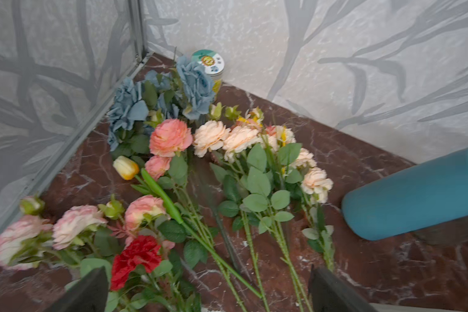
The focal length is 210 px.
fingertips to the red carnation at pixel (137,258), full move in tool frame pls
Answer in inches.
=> 3.4 inches to the left, 5.0 inches down, 4.5 inches forward
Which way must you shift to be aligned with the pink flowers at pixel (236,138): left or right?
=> right
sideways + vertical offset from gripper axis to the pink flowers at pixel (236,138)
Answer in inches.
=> 2.0 inches to the right, 1.7 inches down
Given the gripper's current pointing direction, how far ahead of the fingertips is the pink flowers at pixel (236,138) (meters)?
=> 0.280 meters
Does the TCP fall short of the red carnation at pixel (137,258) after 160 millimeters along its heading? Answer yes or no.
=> no
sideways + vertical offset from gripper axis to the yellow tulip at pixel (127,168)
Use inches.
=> 5.6 inches to the left, 3.4 inches down
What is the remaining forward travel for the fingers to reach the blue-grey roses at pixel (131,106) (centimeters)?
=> 30.6 centimeters
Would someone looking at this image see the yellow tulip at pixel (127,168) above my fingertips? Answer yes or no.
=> yes
